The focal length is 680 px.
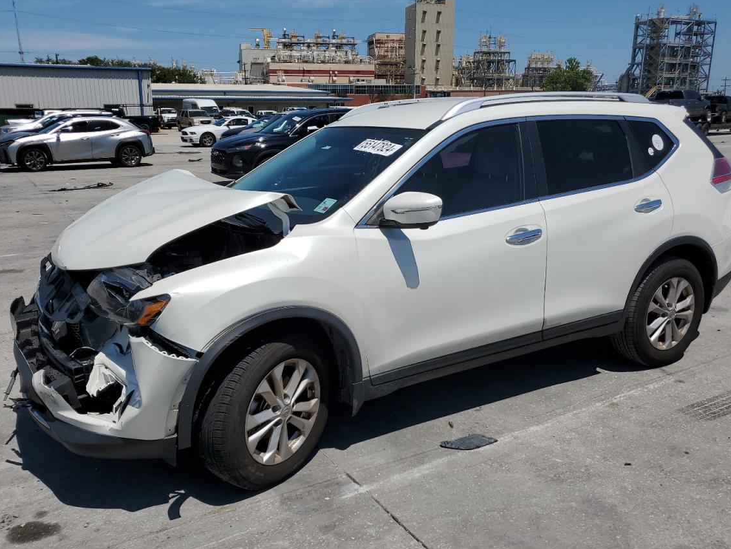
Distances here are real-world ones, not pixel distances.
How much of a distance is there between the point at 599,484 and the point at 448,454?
80 centimetres

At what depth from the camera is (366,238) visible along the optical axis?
137 inches

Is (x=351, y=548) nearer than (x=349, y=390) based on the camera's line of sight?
Yes

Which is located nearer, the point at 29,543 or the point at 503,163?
the point at 29,543

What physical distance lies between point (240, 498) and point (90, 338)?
1.09 meters

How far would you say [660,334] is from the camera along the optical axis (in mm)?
4781

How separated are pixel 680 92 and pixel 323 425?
38981 mm

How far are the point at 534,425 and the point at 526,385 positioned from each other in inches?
24.3

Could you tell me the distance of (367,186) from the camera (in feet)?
11.9

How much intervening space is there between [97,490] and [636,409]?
10.5ft

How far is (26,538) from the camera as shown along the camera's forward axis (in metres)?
3.03

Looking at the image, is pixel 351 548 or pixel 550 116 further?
pixel 550 116

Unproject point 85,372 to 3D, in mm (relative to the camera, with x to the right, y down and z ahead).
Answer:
(-1306, 459, 3156)

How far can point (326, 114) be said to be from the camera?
15860 mm

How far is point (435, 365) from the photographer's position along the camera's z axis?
3764mm

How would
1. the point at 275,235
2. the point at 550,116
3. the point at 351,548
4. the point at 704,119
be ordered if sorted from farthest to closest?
1. the point at 704,119
2. the point at 550,116
3. the point at 275,235
4. the point at 351,548

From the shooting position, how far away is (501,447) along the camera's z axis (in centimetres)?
380

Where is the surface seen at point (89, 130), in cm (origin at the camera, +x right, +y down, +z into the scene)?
(-844, -439, 2083)

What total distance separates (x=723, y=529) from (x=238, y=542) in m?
2.18

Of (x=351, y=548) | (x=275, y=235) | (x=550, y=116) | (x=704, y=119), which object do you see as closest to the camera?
(x=351, y=548)

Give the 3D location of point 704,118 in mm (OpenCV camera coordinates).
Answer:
(18692, -8578, 37301)

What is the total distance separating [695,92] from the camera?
121 ft

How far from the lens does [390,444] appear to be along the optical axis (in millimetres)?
3851
